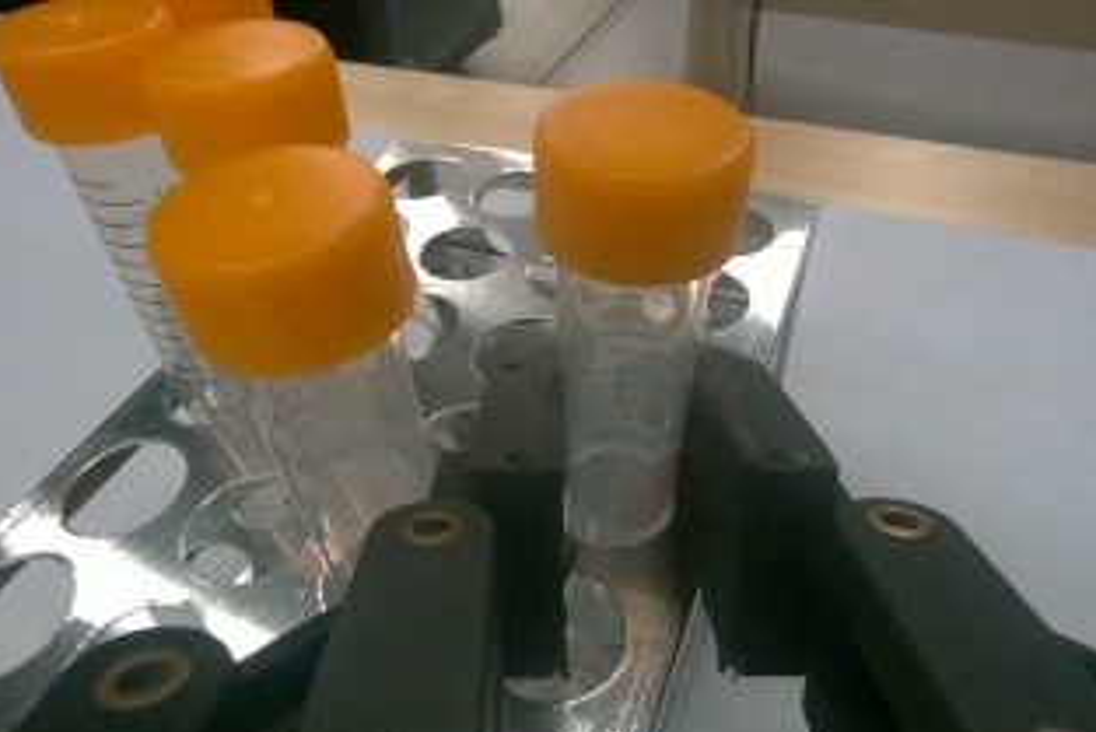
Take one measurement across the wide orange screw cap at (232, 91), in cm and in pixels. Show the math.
Physical size: about 2.0 cm
Opposite edges: (153, 105), (336, 74)
Apparent size = sqrt((336 - 153)^2 + (105 - 74)^2) = 186 px
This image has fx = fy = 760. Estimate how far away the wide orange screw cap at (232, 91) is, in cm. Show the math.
Distance = focal length * physical size / apparent size = 760 * 2.0 / 186 = 8.2 cm
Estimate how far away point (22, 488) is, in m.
0.209
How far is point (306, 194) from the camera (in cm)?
6.6
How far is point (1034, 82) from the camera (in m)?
1.749
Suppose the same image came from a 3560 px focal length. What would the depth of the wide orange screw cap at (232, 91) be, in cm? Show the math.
Distance = focal length * physical size / apparent size = 3560 * 2.0 / 186 = 38.3 cm
